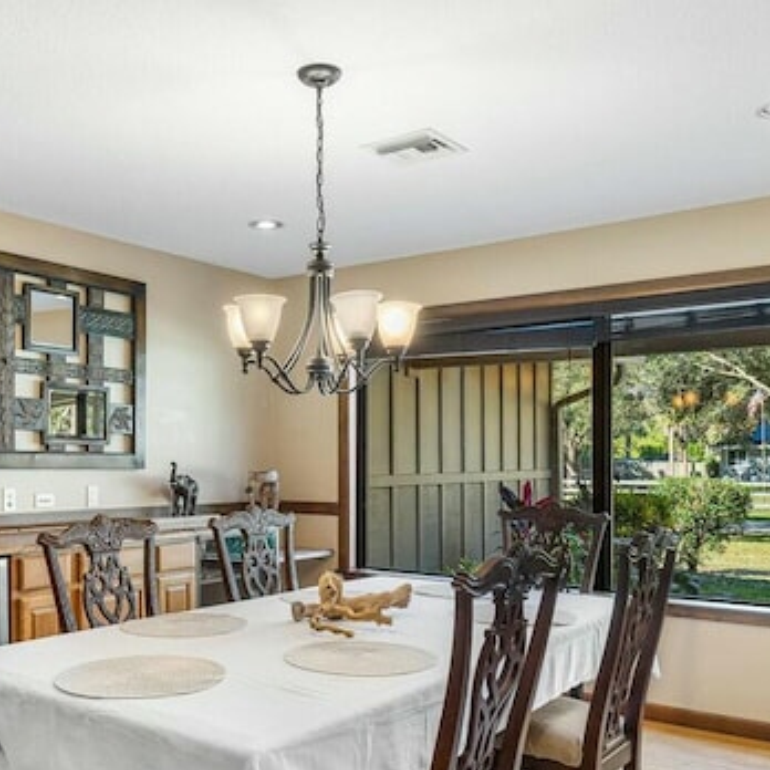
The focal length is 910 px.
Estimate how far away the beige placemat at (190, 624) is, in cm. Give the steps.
Edges: (122, 624), (246, 624)
True size ≈ 37.5 cm
Size in pixels = 246 − 122 = 124 px
Distance = focal length × true size / size in pixels = 910 × 37.5 / 124 = 275.2 cm
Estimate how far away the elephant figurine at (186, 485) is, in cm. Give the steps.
Edges: (175, 461), (175, 515)
True size ≈ 30.2 cm
Size in pixels = 515 − 461 = 54 px
Distance = focal length × true size / size in pixels = 910 × 30.2 / 54 = 508.9 cm
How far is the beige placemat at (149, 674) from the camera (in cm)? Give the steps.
Edges: (55, 677), (225, 677)
True size ≈ 39.3 cm
Size in pixels = 225 − 55 = 170 px
Distance = focal length × true size / size in pixels = 910 × 39.3 / 170 = 210.4 cm
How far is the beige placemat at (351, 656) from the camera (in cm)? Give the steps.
Edges: (283, 657), (436, 658)
True size ≈ 38.9 cm
Size in pixels = √((436 − 283)² + (658 − 657)²) = 153 px
Distance = focal length × true size / size in pixels = 910 × 38.9 / 153 = 231.4 cm
